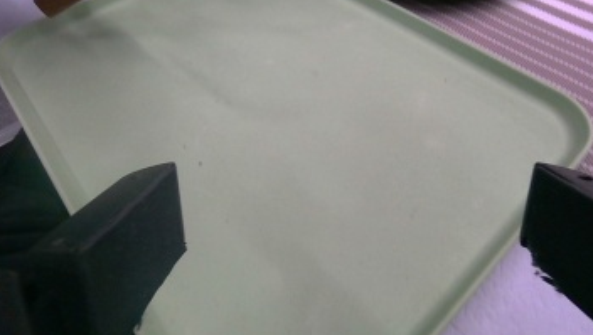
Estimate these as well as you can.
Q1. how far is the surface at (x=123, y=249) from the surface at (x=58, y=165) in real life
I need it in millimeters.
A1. 206 mm

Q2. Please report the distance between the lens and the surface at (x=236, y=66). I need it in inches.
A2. 11.0 in

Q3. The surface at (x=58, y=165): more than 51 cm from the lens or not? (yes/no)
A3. No

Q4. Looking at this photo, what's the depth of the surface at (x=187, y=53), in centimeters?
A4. 29.4 cm

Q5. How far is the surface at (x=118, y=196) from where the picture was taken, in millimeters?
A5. 77 mm

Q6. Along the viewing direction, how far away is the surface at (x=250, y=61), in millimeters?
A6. 280 mm

